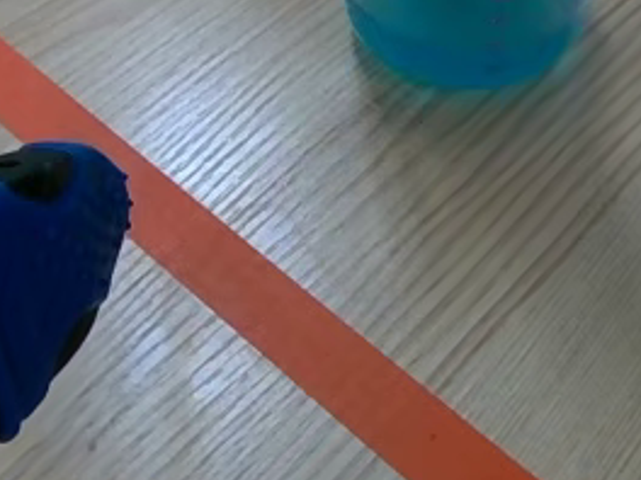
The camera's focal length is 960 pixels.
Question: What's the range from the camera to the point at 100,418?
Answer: 0.242 m

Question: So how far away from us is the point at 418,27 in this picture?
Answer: 0.263 m

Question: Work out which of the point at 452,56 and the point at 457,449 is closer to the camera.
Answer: The point at 457,449

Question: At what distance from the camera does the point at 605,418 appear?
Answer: 0.232 m

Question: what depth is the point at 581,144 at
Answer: 0.273 m

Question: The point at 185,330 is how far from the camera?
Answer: 0.252 m

